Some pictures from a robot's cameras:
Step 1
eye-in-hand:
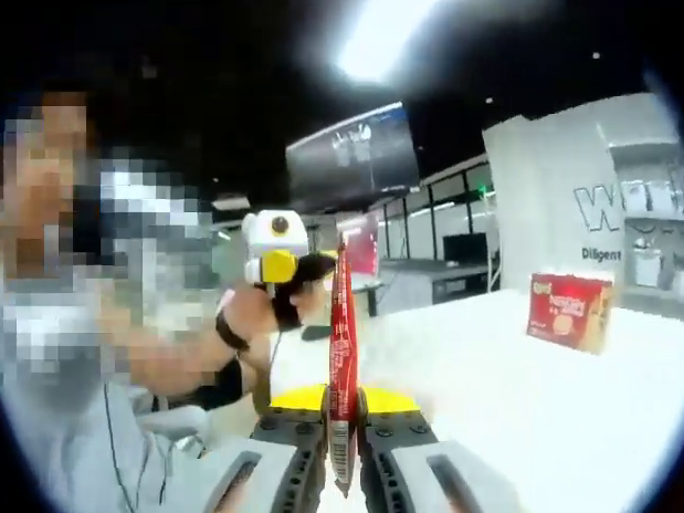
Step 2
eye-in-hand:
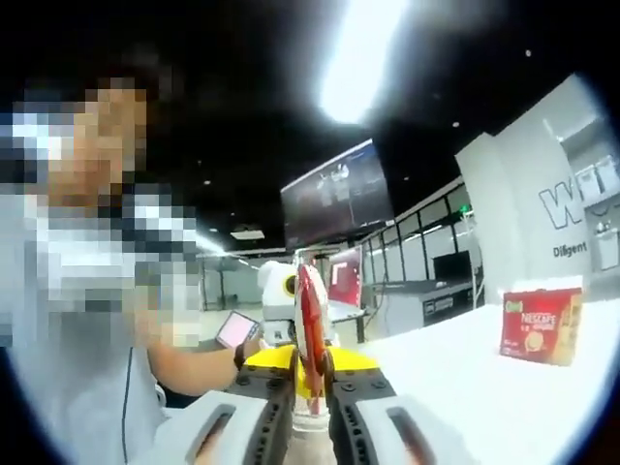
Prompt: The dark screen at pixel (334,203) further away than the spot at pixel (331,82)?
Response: no

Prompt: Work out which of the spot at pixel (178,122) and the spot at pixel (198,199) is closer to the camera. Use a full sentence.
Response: Between the spot at pixel (178,122) and the spot at pixel (198,199), the one more in the foreground is the spot at pixel (178,122).

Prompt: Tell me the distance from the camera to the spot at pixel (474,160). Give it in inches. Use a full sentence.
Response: From the viewpoint of this photo, the spot at pixel (474,160) is 73.9 inches away.

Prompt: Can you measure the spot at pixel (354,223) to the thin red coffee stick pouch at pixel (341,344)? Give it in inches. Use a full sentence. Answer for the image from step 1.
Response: The direct distance between the spot at pixel (354,223) and the thin red coffee stick pouch at pixel (341,344) works out to 34.6 inches.

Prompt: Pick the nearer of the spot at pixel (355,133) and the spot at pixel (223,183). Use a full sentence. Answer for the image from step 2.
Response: Of the spot at pixel (355,133) and the spot at pixel (223,183), the camera is closer to the spot at pixel (355,133).

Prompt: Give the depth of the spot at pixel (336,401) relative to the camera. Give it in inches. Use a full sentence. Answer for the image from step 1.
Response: The spot at pixel (336,401) has a depth from the camera of 3.5 inches.

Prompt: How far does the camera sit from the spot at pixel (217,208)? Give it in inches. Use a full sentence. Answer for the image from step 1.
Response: The camera depth at the spot at pixel (217,208) is 165.9 inches.

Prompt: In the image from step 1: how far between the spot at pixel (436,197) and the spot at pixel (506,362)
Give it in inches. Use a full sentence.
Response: The direct distance between the spot at pixel (436,197) and the spot at pixel (506,362) works out to 175.4 inches.

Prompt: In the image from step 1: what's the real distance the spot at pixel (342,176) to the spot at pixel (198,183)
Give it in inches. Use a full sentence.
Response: The actual distance between the spot at pixel (342,176) and the spot at pixel (198,183) is close to 139.2 inches.

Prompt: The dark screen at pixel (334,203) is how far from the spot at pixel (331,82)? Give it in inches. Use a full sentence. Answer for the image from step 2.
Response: The distance separating the spot at pixel (331,82) and the dark screen at pixel (334,203) is roughly 51.3 inches.

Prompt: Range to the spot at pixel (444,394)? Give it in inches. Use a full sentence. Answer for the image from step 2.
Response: The z-distance from the camera to the spot at pixel (444,394) is 10.4 inches.

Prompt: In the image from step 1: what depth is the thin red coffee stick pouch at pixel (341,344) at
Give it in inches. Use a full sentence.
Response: The camera depth at the thin red coffee stick pouch at pixel (341,344) is 4.0 inches.

